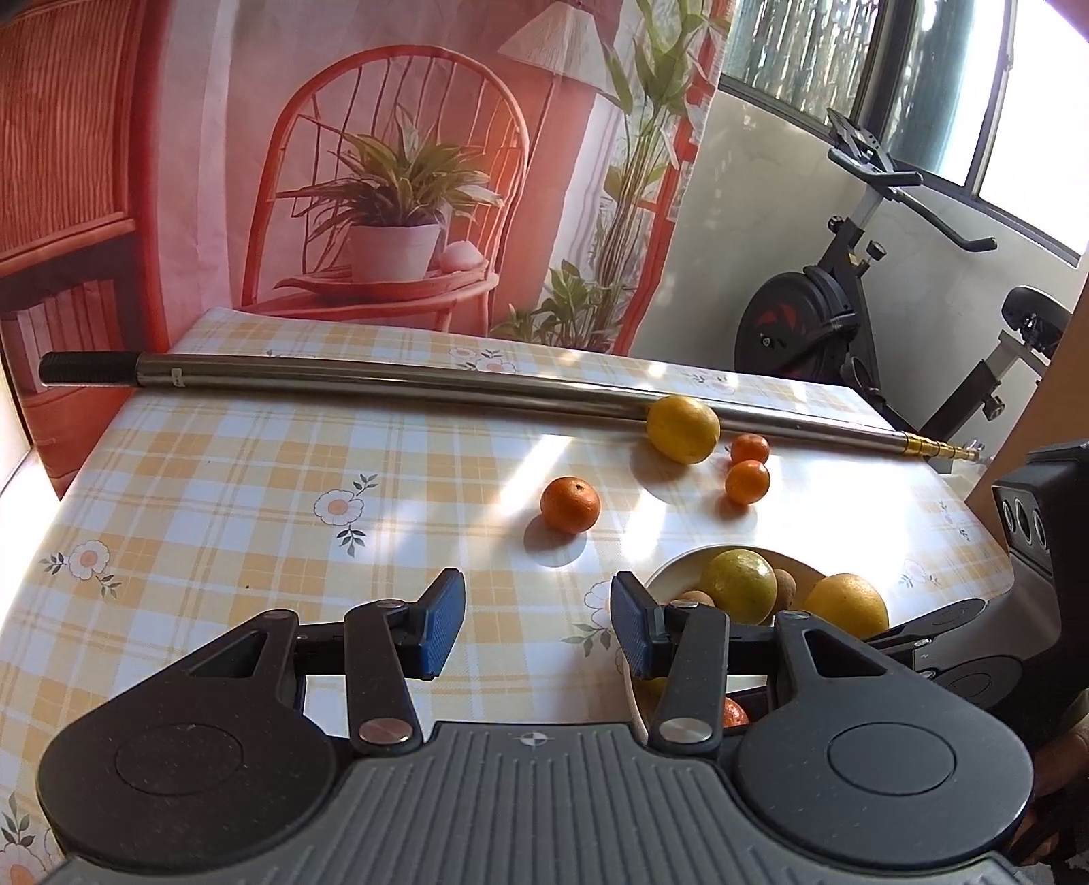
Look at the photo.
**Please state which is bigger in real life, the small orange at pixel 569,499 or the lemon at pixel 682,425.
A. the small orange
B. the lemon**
B

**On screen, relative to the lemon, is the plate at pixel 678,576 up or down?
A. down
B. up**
A

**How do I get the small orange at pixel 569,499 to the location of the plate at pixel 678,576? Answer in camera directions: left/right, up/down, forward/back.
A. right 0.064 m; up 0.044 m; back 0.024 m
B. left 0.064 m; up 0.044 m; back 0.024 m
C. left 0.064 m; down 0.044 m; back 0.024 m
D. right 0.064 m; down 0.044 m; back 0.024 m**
D

